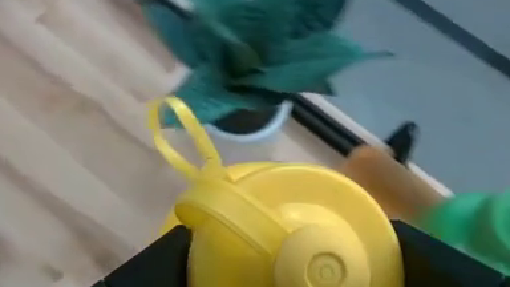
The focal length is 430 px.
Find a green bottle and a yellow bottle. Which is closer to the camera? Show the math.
Green bottle: at (504, 227), depth: about 27.8 cm
Yellow bottle: at (294, 271), depth: about 7.3 cm
Comparison: 7.3 < 27.8
Answer: yellow bottle
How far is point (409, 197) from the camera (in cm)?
40.4
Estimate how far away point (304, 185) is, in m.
0.085
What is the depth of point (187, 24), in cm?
31.5
